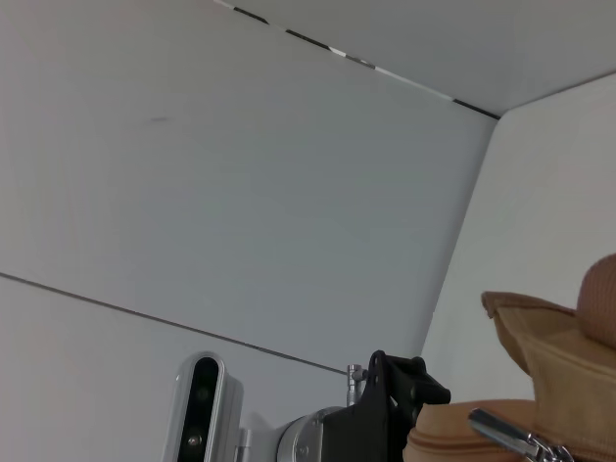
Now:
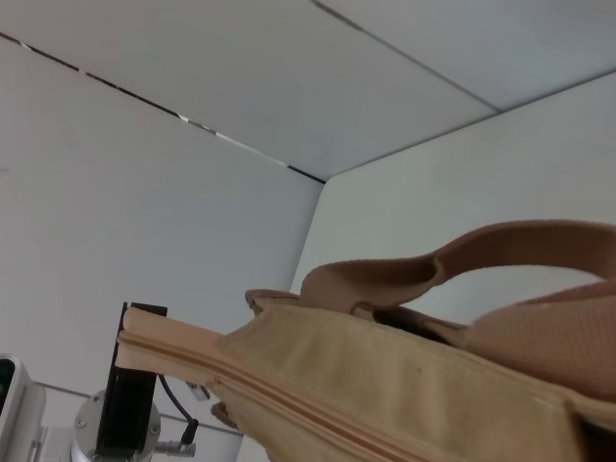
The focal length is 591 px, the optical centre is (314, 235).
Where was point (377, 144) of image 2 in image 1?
[574, 68]
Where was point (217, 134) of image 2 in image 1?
[376, 68]
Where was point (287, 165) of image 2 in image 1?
[453, 99]
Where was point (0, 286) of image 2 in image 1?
[165, 236]
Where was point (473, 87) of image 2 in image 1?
out of view
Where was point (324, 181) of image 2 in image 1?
[498, 116]
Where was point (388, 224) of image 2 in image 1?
[589, 167]
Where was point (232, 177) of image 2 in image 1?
[391, 116]
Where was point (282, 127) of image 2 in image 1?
[453, 55]
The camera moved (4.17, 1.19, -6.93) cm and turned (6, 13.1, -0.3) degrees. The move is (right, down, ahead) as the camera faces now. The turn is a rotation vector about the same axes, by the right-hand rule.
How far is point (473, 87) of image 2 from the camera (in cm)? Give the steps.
Match in image 1: out of view, so can't triangulate
Depth by eye ≈ 56.0 cm
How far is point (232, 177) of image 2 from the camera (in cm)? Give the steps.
Match in image 1: (391, 116)
Lens distortion: small
Corrected for the turn = (391, 116) rotated by (-6, -13.1, 0.3) degrees = (255, 180)
Parallax in x = 255 - 232 = 23 px
Pixels from centre = 255 - 314 = -59 px
Depth = (focal length * move right - pixels from centre * move ahead) / parallax = (591 * 4.17 - (-59) * (-6.93)) / 23 = (2464.47 - 408.87) / 23 = 2055.6 / 23 = 89.4 cm
